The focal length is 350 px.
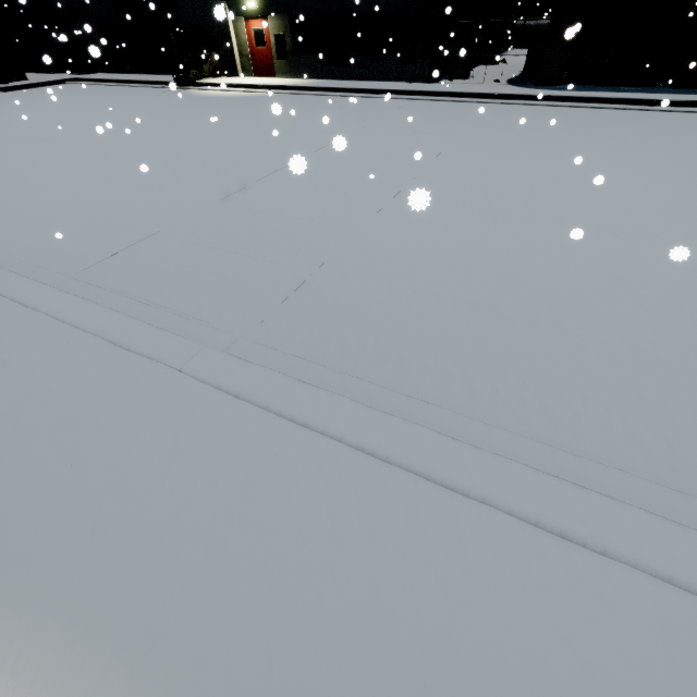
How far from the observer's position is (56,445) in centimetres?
250

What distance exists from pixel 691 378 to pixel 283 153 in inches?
360

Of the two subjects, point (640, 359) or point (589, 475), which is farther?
point (640, 359)

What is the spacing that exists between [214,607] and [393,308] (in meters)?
3.10

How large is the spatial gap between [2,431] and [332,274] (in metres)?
3.47

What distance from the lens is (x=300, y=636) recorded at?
1690 mm

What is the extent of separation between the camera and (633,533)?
1948 mm

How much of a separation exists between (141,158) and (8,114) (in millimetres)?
11097

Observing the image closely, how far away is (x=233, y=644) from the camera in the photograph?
5.50 ft

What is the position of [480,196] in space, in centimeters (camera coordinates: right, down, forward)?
(243, -279, 640)

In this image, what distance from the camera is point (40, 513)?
7.07ft

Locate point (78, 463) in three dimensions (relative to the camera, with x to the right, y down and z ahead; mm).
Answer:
(-1860, 793, 2404)

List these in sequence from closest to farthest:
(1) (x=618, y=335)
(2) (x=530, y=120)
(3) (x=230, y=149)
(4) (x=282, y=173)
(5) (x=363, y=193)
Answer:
(1) (x=618, y=335) → (5) (x=363, y=193) → (4) (x=282, y=173) → (3) (x=230, y=149) → (2) (x=530, y=120)

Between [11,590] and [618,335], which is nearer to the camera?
[11,590]

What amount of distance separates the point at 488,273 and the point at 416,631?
12.9ft

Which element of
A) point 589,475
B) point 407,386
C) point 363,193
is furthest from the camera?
point 363,193

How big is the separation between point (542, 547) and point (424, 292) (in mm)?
2889

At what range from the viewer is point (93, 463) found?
2402 mm

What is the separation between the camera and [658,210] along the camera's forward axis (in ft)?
18.9

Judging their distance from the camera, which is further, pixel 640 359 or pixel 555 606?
pixel 640 359

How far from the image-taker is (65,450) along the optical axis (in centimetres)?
247

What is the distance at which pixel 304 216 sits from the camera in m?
5.98

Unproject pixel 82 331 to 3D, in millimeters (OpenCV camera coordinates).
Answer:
(-2628, -167, 3439)
